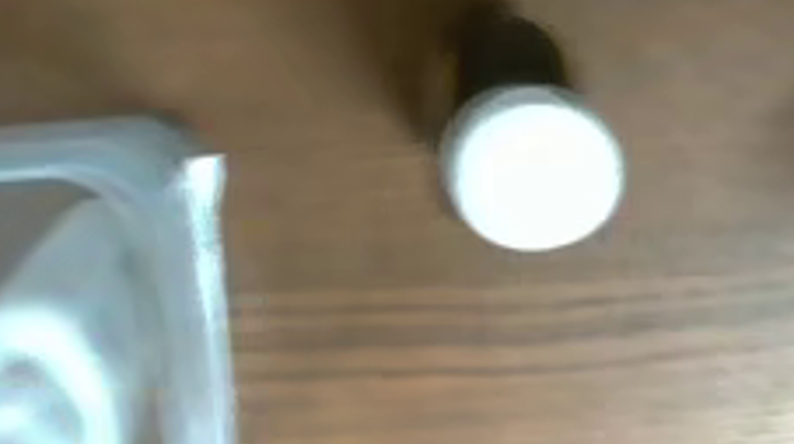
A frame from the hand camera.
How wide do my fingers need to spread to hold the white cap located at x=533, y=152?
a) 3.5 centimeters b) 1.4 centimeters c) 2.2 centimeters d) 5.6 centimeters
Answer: a)
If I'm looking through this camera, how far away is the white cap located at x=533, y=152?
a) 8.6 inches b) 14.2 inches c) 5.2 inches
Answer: a)
